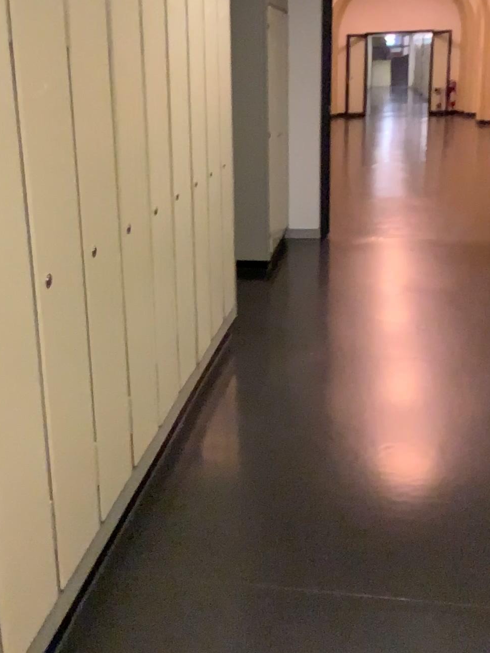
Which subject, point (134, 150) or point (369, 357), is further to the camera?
point (369, 357)

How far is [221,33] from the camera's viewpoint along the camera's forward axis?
3.55 m

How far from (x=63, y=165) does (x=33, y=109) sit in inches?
7.8

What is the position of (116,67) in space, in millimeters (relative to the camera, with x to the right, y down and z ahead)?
(-365, -735, 2200)

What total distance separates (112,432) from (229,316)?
1.89m

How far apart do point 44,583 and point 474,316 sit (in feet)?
10.5

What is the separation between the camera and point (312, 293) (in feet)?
16.3

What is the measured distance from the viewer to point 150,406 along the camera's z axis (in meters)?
2.79

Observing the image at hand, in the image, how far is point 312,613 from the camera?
7.26 ft

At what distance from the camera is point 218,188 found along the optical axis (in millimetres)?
3701

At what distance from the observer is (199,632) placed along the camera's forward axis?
2136mm

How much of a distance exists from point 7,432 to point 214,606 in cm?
89

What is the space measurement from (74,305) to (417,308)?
3.04m

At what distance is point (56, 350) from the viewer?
6.14ft

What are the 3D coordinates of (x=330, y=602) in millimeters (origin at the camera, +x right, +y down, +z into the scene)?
(234, 750, 2255)

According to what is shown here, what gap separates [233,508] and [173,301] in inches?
31.0

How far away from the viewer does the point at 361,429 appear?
328 cm

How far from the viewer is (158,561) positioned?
2.44m

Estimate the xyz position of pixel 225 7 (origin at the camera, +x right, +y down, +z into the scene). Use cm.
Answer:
(-9, -149, 361)
